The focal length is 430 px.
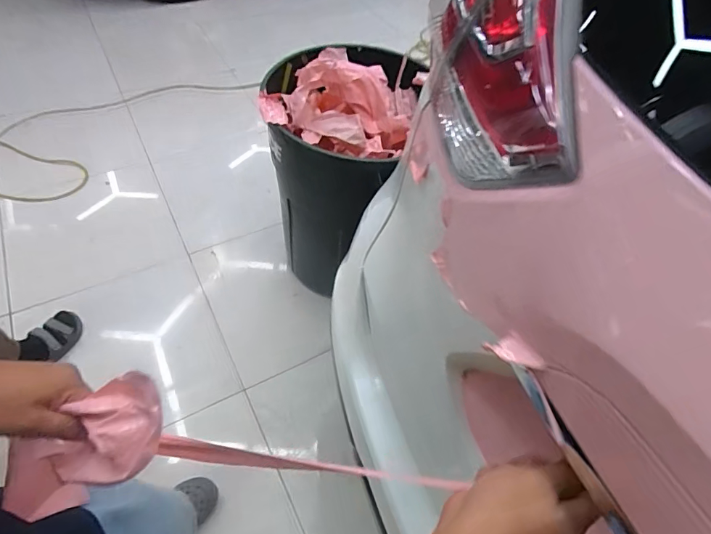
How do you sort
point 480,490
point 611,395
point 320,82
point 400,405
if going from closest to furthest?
point 611,395 → point 480,490 → point 400,405 → point 320,82

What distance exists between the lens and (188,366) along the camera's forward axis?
1442mm

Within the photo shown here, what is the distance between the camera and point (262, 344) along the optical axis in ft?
5.42

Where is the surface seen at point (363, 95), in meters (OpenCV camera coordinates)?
(0.021, -0.431, 1.075)

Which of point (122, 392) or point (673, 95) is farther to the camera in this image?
point (673, 95)

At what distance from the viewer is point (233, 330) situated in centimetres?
168.7

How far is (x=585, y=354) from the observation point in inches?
11.10

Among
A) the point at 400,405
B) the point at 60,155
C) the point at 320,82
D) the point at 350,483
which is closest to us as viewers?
the point at 400,405

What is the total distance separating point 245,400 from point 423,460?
2.451ft

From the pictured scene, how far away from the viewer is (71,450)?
40.0 cm

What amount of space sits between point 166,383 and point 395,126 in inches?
42.24

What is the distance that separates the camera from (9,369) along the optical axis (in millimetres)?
377

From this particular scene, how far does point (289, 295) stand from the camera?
1600 mm

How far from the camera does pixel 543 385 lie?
32.0 centimetres

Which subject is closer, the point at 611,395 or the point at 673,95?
the point at 611,395

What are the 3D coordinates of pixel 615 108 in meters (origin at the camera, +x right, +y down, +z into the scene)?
(0.295, -0.180, 0.491)

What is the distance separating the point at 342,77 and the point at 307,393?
898mm

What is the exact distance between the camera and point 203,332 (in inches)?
59.96

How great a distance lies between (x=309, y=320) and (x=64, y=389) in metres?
1.21

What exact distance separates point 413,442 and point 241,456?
1.408ft

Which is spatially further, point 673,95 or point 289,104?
point 289,104

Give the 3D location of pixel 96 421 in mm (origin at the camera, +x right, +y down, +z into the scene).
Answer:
(-225, 134, 372)

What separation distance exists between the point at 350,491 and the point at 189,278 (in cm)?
101.1
